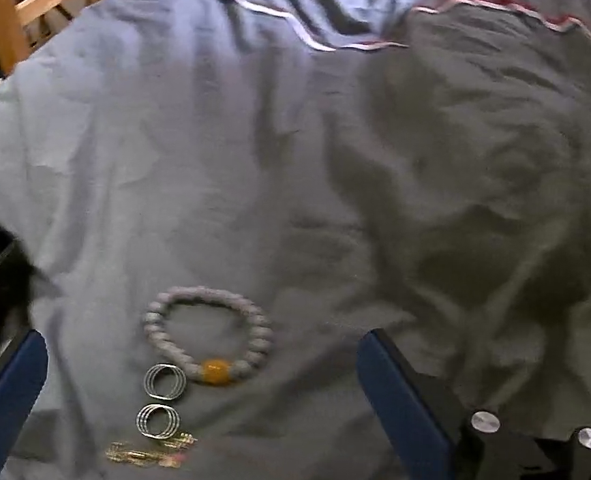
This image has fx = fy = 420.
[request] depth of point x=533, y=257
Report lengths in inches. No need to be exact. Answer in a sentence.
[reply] The camera sees point x=533, y=257 at a depth of 8in.
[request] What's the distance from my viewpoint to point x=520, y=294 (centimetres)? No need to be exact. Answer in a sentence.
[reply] Point x=520, y=294 sits 20cm from the camera.
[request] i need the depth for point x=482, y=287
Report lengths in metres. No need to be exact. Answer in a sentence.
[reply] From the viewpoint of this photo, point x=482, y=287 is 0.22m away.
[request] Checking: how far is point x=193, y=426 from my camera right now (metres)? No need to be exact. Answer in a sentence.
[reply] Along the camera's viewing axis, point x=193, y=426 is 0.20m out.
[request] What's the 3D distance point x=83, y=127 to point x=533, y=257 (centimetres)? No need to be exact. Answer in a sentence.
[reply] The actual distance between point x=83, y=127 and point x=533, y=257 is close to 35cm.
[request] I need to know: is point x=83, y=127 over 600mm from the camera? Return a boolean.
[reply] False
